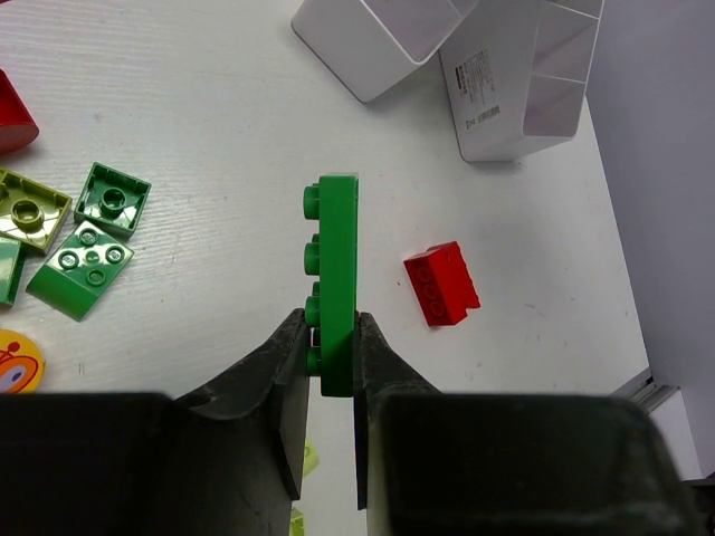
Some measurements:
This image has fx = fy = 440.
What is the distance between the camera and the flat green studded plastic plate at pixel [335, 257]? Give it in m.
~0.119 m
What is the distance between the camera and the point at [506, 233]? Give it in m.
~0.471 m
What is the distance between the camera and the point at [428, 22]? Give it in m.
~0.342 m
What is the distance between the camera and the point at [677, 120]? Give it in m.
~0.575 m
